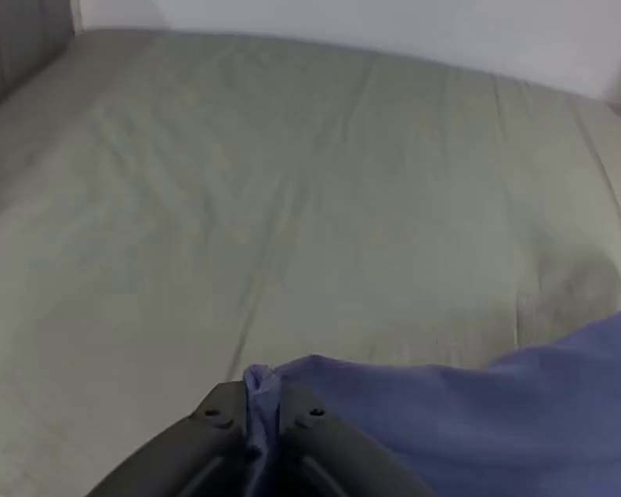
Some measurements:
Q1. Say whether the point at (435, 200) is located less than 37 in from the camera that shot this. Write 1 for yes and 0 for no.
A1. 1

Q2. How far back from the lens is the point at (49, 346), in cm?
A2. The camera is 35.8 cm from the point at (49, 346).

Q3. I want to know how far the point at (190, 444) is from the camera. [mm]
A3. Around 81 mm.

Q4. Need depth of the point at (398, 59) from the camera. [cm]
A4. Looks like 92.5 cm.

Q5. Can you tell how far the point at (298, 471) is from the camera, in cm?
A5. It's 8.2 cm away.

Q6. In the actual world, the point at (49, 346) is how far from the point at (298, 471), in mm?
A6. Estimated: 366 mm.

